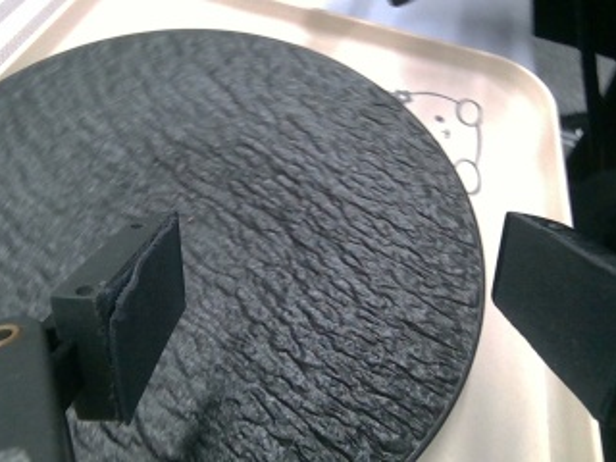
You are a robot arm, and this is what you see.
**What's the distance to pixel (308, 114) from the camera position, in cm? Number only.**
19

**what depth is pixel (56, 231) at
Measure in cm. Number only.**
15

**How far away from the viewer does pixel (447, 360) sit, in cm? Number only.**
14

